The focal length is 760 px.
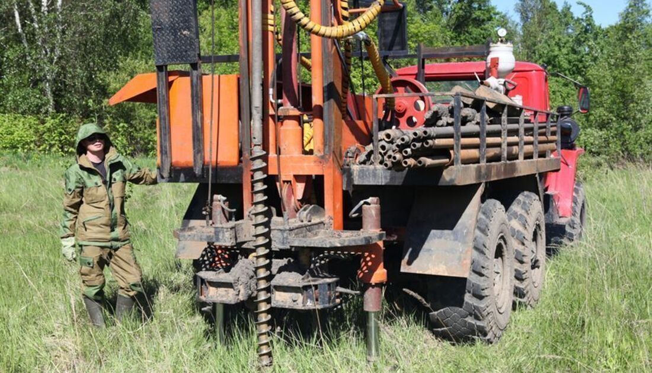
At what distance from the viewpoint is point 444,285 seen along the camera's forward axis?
5246mm

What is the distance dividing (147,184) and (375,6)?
261cm

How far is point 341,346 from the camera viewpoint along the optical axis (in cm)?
502

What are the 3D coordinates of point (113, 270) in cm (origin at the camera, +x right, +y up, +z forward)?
(-167, -66, 599)

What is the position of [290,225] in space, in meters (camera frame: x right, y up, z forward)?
(-0.22, -0.24, 4.69)

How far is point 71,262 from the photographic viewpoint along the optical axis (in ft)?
24.8

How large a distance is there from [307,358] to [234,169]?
4.37 ft

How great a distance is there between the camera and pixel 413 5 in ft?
103

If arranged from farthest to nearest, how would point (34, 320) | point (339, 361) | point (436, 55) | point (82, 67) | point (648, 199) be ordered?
point (82, 67) → point (648, 199) → point (436, 55) → point (34, 320) → point (339, 361)

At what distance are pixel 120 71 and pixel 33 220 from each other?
17908mm

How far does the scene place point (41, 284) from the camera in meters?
6.82

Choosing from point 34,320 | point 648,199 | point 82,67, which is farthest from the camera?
point 82,67

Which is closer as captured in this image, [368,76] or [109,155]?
[109,155]

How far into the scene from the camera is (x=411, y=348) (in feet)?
16.8

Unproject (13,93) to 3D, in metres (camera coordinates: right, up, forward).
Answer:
(-11.49, 3.43, 28.12)

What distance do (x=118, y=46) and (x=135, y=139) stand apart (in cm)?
620

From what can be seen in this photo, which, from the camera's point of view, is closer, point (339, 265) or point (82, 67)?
point (339, 265)

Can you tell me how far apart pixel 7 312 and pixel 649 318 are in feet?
15.7

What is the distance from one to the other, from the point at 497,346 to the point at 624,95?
49.0 ft

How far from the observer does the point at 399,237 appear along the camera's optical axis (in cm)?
554

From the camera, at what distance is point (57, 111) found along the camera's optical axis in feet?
101

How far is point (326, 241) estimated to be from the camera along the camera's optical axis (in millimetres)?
4500

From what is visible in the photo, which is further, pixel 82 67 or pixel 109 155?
pixel 82 67
